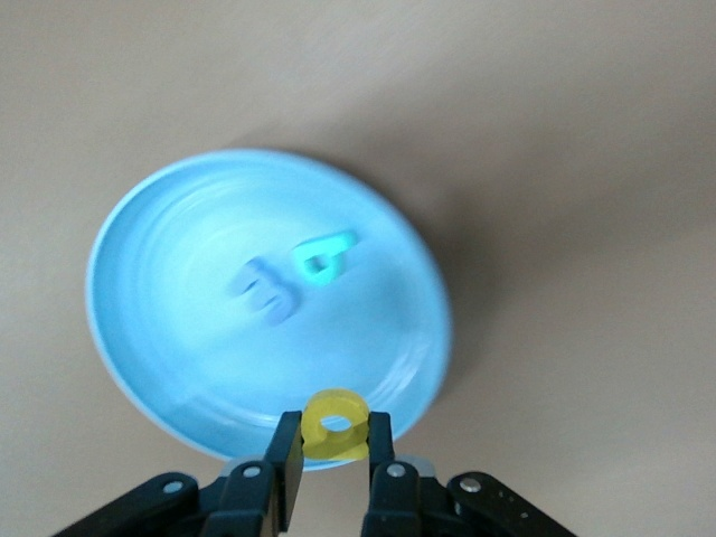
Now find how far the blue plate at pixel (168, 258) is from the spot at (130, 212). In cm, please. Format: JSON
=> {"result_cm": 3}
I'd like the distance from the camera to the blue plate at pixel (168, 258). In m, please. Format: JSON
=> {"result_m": 0.24}
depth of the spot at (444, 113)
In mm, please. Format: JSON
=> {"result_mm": 206}
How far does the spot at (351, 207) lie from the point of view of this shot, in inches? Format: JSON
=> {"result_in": 8}
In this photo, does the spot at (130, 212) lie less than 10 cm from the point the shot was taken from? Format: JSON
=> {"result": false}
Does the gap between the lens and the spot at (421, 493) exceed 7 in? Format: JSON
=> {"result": false}
